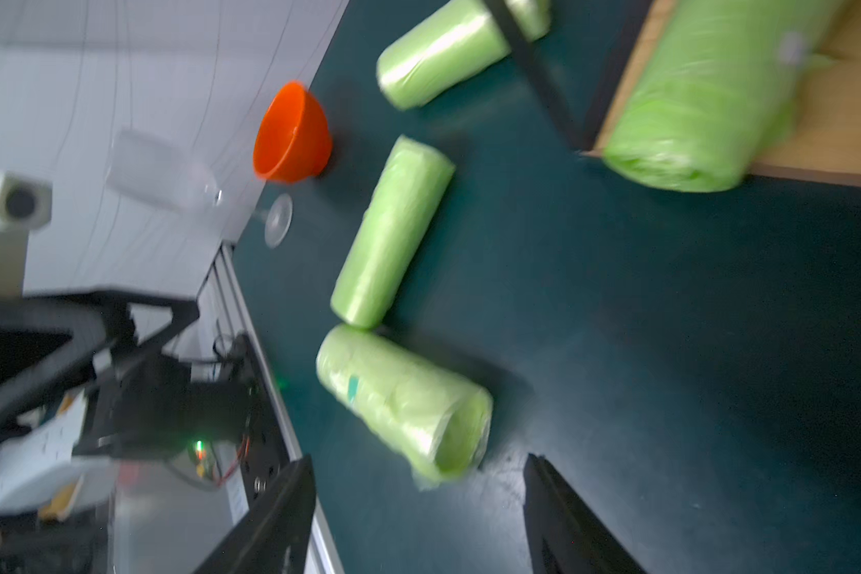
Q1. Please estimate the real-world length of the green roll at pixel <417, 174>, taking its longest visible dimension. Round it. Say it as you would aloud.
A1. Fourteen centimetres

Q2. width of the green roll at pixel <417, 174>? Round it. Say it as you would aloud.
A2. Five centimetres

